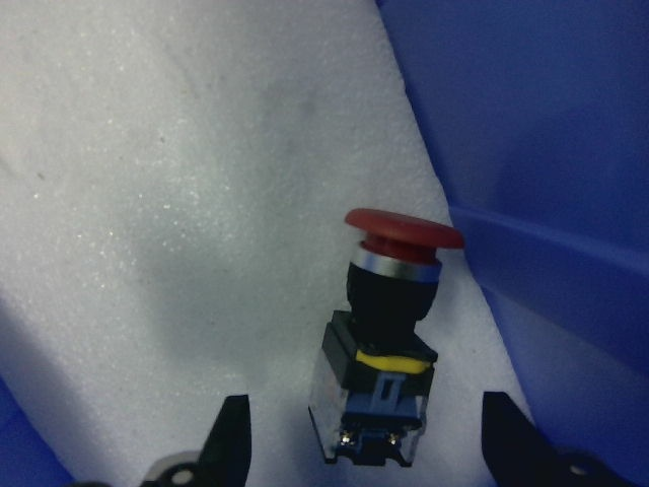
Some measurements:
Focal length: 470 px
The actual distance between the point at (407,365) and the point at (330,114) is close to 3.6 inches.
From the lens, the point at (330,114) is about 6.7 inches away.
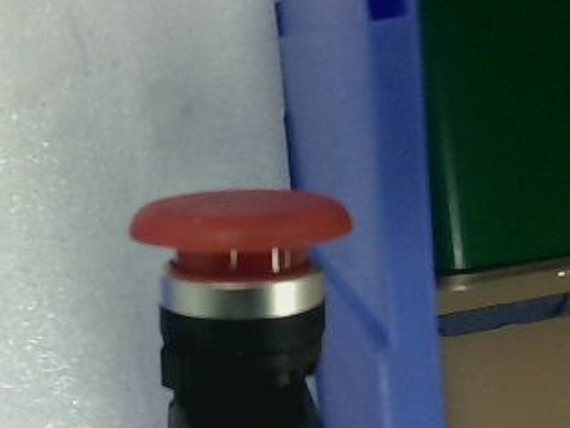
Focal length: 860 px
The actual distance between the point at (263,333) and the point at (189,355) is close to 0.5 inches.
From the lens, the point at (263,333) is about 5.4 inches away.
